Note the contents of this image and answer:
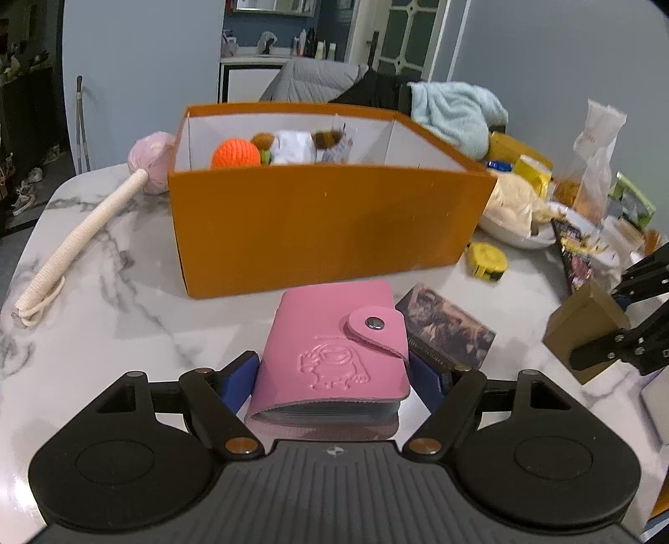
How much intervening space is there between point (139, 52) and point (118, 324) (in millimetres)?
1683

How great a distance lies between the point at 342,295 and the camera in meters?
0.17

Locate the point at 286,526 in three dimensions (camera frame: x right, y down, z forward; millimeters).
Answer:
(-8, 40, 39)

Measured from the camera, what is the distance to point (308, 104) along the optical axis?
0.36m

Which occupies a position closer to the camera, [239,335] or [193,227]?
[193,227]

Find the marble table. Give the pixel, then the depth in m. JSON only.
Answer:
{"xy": [105, 327], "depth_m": 0.209}

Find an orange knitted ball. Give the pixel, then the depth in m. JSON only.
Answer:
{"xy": [235, 154], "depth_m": 0.215}

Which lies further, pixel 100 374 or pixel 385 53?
pixel 385 53

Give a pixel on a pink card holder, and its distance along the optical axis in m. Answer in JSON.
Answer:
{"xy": [335, 352], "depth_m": 0.130}

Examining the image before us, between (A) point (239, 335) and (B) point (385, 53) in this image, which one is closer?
(A) point (239, 335)

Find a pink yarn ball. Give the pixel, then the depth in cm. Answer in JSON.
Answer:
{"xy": [151, 157], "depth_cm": 31.3}

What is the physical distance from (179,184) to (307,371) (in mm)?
141

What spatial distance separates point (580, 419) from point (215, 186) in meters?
0.21

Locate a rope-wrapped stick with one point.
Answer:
[84, 234]

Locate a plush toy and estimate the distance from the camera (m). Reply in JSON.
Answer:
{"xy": [293, 147], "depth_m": 0.247}

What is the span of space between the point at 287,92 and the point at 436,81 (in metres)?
0.71

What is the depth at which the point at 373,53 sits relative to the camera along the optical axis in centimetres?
154.4

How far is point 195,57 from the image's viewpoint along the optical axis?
1.23m

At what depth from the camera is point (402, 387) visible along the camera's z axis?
115mm

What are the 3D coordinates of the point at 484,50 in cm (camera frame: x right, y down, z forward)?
(57.3, -87.7, 84.5)

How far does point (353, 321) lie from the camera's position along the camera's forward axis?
0.465 feet

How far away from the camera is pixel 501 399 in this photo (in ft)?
0.28

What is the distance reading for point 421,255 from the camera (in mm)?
309
